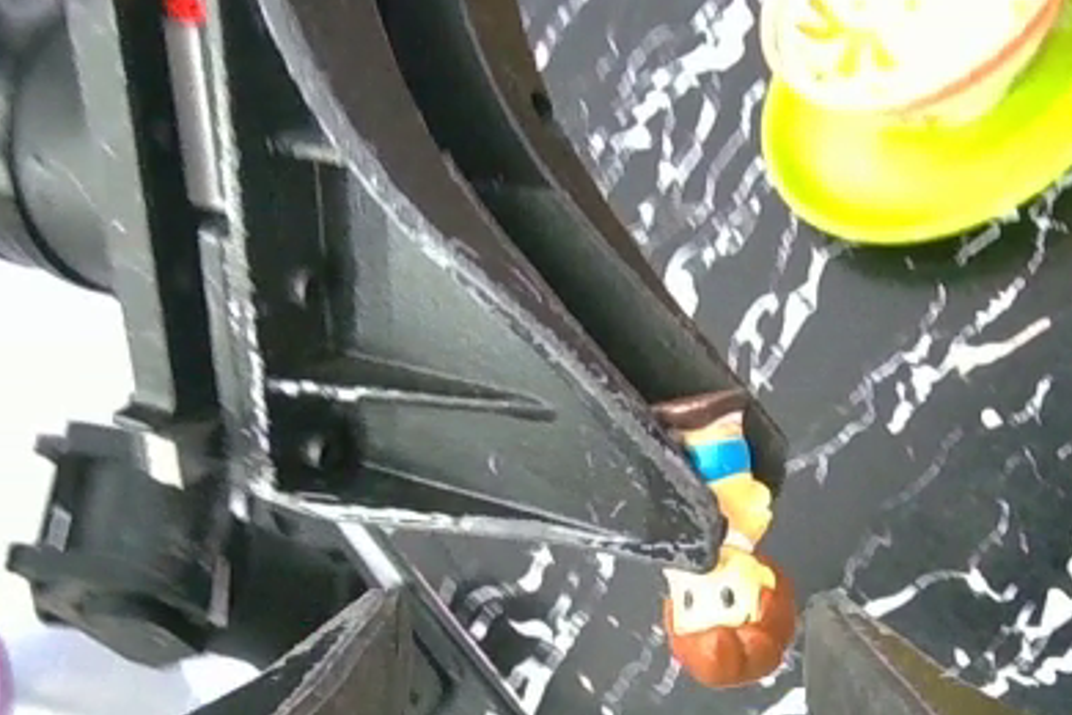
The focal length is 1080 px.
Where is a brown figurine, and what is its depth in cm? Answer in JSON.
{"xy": [727, 617], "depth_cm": 17.9}
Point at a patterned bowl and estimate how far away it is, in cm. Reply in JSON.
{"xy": [911, 1], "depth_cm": 42.5}
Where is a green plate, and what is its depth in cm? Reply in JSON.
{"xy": [867, 177], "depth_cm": 42.6}
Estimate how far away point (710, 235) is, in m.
0.474
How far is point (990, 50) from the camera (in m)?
0.348
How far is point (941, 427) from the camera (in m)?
0.376
